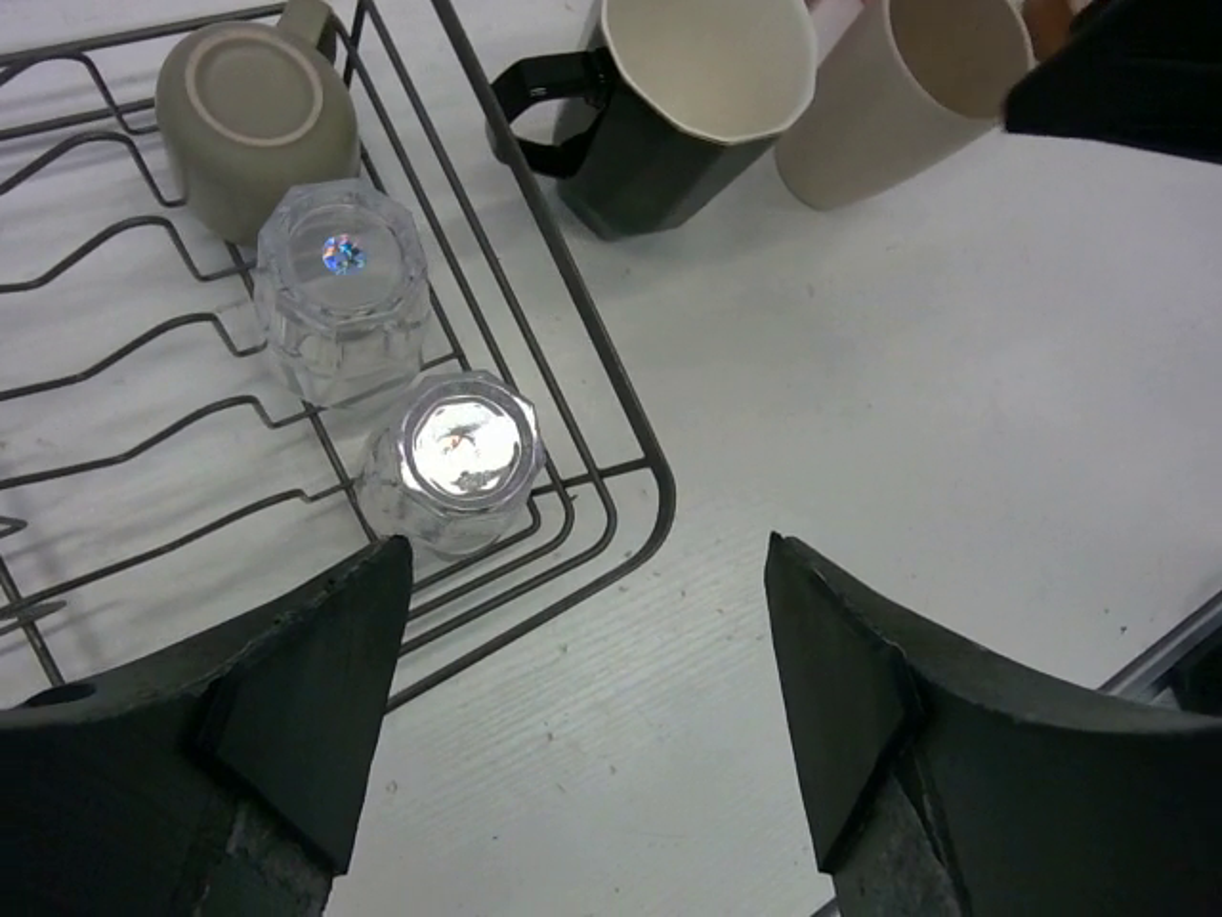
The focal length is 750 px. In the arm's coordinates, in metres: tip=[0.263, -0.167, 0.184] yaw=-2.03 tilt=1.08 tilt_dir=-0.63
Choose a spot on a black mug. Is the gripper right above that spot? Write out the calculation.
Black mug: at (680, 90)
Going straight down, the gripper lands at: (466, 606)
Gap right in the picture ≈ 0.050 m
Gap up in the picture ≈ 0.176 m
Picture right, in the arm's axes = (cos(yaw), sin(yaw)) = (cos(-2.03), sin(-2.03)) = (-0.443, -0.896)
Picture up, in the arm's axes = (-sin(yaw), cos(yaw)) = (0.896, -0.443)
Move = gap right * picture right + gap up * picture up = 0.050 * (-0.443, -0.896) + 0.176 * (0.896, -0.443) = (0.136, -0.123) m
Target = tip + move = (0.263, -0.167) + (0.136, -0.123) = (0.399, -0.290) m
Length of the move = sqrt(0.136^2 + (-0.123)^2) = 0.183 m
Lined up (within 0.02 m)? 0.183 >= 0.02, so no
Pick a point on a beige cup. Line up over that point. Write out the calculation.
Beige cup: at (256, 115)
Going straight down, the gripper lands at: (466, 606)
Gap right in the picture ≈ -0.086 m
Gap up in the picture ≈ 0.149 m
Picture right, in the arm's axes = (cos(yaw), sin(yaw)) = (cos(-2.03), sin(-2.03)) = (-0.443, -0.896)
Picture up, in the arm's axes = (-sin(yaw), cos(yaw)) = (0.896, -0.443)
Move = gap right * picture right + gap up * picture up = -0.086 * (-0.443, -0.896) + 0.149 * (0.896, -0.443) = (0.172, 0.011) m
Target = tip + move = (0.263, -0.167) + (0.172, 0.011) = (0.435, -0.156) m
Length of the move = sqrt(0.172^2 + 0.011^2) = 0.172 m
Already lined up (within 0.02 m)? 0.172 >= 0.02, so no
